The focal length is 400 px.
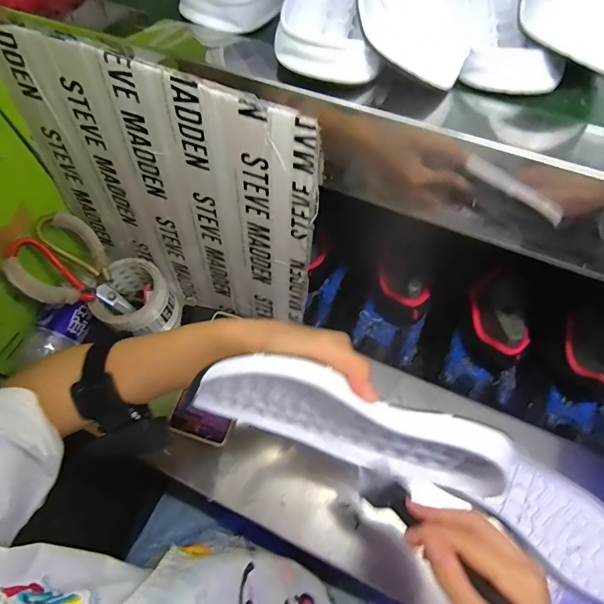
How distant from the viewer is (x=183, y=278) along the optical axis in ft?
1.875

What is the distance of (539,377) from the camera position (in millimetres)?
569

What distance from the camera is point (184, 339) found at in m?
0.327

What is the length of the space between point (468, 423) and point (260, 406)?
0.166 metres

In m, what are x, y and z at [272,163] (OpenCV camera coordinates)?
(-0.025, -0.117, 0.341)

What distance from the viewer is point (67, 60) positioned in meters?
0.355

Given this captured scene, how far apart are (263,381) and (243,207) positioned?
0.178 meters

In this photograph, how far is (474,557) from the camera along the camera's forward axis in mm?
278

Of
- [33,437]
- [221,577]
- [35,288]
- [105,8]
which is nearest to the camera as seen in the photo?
[33,437]

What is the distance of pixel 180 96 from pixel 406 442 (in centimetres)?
34.2

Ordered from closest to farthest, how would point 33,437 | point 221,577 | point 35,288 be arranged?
point 33,437
point 221,577
point 35,288

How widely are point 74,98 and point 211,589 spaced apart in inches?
17.74

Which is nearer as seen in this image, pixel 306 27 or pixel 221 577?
pixel 306 27

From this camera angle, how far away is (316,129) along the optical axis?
30.4 cm

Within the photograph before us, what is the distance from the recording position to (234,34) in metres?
0.340

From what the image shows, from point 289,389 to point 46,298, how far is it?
1.131 ft

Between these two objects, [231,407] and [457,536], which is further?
[231,407]

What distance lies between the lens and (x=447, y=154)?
43.0 centimetres

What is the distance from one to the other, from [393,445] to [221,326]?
6.94 inches

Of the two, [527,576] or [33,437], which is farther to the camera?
[33,437]

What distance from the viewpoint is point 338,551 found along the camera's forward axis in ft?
1.771

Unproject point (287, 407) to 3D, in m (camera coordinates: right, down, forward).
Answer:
(-0.012, 0.089, 0.340)

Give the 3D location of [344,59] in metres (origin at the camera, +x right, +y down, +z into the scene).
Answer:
(0.029, -0.163, 0.272)
